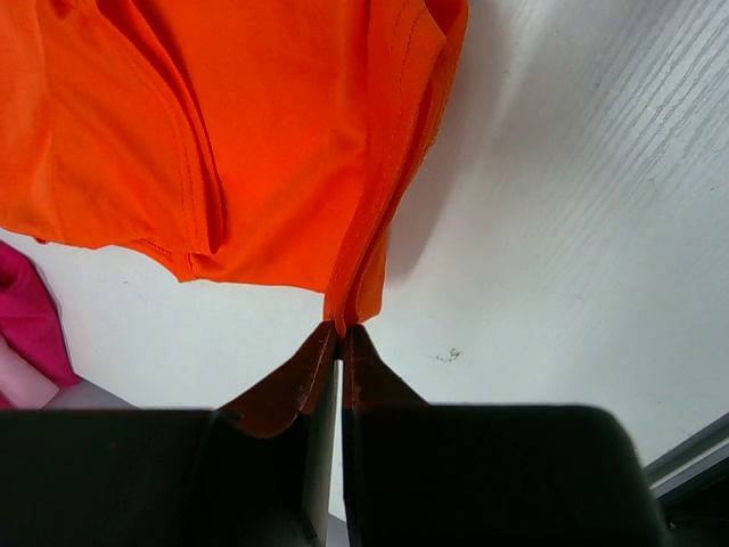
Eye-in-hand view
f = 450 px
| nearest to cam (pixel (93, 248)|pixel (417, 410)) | Pixel (417, 410) |
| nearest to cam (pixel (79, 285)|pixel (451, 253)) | Pixel (451, 253) |
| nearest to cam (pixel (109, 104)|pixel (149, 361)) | Pixel (109, 104) |
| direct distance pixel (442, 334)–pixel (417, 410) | 9.7 in |
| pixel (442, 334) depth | 10.8 in |
